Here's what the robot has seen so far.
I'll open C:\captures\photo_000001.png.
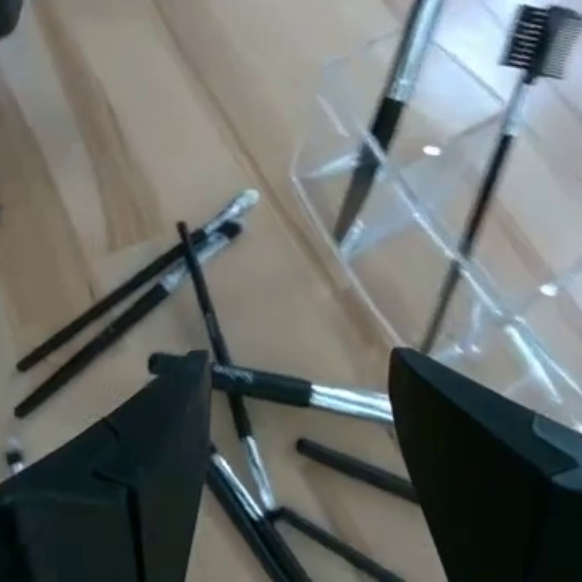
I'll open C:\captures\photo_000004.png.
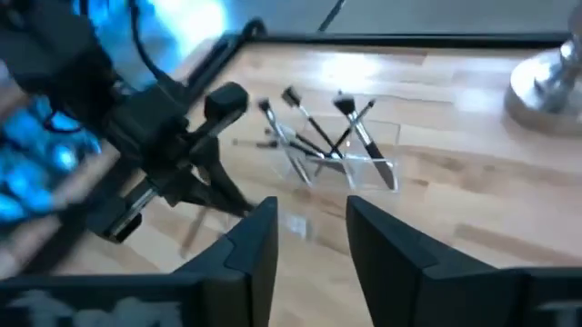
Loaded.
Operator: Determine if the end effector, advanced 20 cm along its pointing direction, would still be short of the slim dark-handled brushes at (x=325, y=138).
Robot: yep
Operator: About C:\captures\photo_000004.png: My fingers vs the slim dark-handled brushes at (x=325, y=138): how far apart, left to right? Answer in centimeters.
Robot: right by 4.6 cm
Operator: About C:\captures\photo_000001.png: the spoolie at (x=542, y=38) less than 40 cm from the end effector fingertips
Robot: yep
